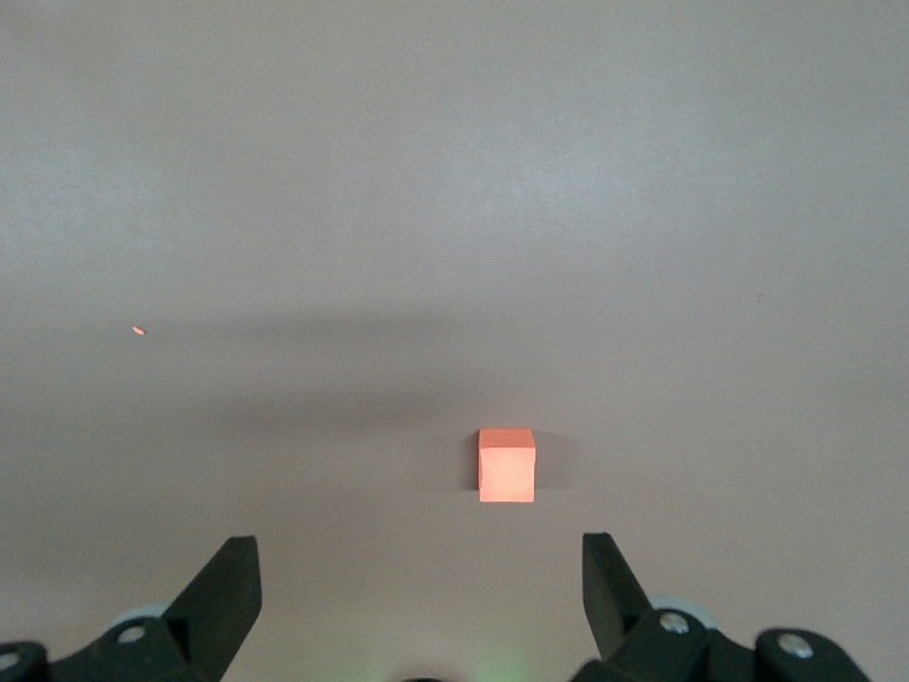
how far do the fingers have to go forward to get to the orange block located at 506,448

16.3 inches.

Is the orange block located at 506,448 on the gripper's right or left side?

Right.

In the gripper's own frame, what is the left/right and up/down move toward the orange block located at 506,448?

Right 2.6 inches / down 4.0 inches.

